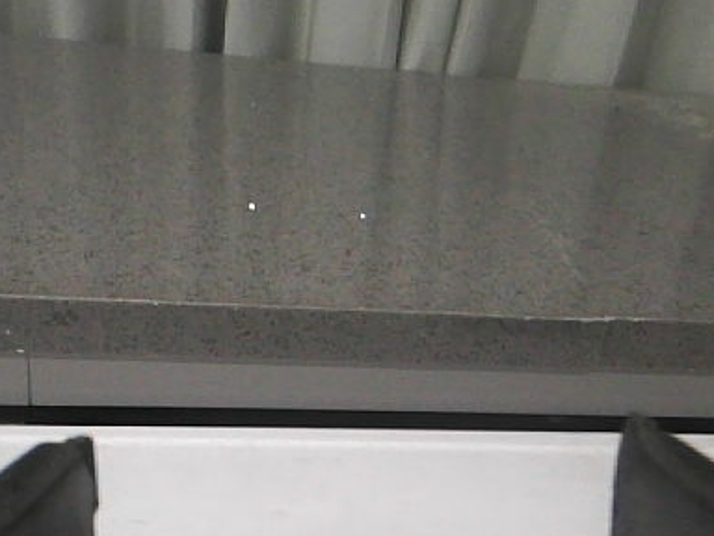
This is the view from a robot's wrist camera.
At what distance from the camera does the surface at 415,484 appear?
57.7 centimeters
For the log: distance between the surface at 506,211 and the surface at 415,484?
27.2 centimeters
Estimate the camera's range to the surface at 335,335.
58.2 centimeters
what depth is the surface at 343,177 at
78.6 centimeters
